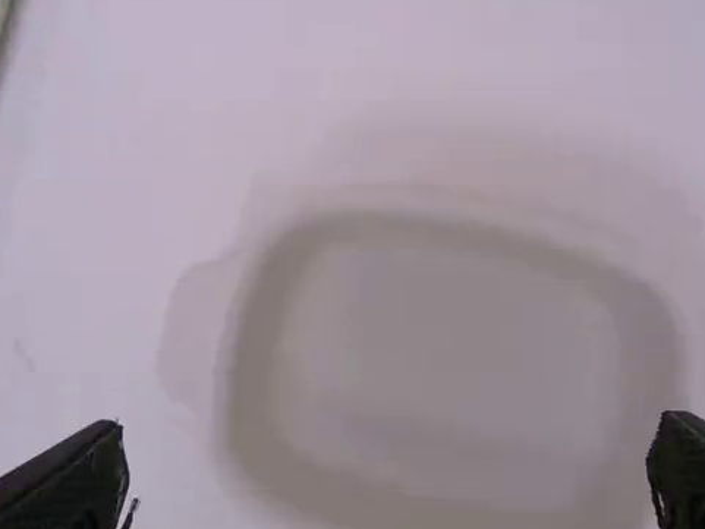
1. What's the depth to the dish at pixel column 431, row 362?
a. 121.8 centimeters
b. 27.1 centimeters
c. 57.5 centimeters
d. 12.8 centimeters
b. 27.1 centimeters
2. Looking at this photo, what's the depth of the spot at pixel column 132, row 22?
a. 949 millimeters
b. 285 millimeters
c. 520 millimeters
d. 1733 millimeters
b. 285 millimeters
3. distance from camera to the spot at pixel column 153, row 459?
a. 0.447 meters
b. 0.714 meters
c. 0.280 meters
c. 0.280 meters
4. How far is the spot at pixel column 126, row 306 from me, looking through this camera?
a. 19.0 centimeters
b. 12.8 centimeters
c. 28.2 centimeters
c. 28.2 centimeters
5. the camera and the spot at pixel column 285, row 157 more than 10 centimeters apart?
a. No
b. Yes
b. Yes
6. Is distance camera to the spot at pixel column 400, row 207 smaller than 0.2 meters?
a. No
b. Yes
a. No
